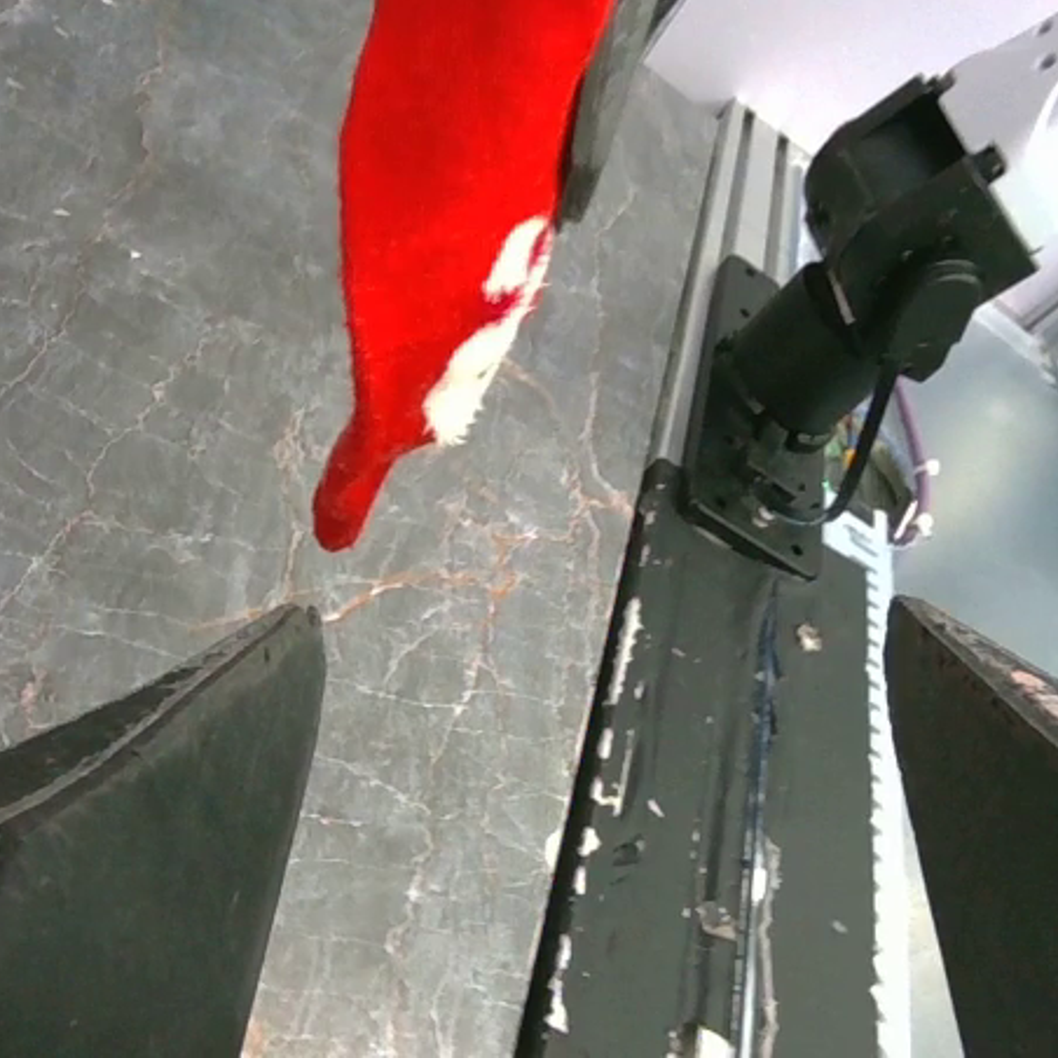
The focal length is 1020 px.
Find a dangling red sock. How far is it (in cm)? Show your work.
Pixel: (462, 146)
Opposite edges: (339, 222), (547, 252)
Span in the image = √((547 − 339)² + (252 − 222)²) = 210 px
Actual span ≈ 2.8 cm
Distance = focal length × actual span ÷ span in the image = 1020 × 2.8 ÷ 210 = 13.6 cm
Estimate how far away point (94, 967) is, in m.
0.08
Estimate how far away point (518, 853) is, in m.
0.28
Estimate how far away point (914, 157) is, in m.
0.38
